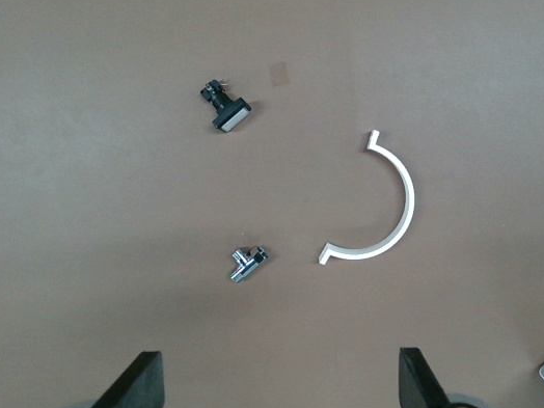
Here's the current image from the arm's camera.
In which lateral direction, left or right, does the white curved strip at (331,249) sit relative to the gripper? Right, judging by the image.
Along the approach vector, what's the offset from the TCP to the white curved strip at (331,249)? 38.9 centimeters in the pointing direction.
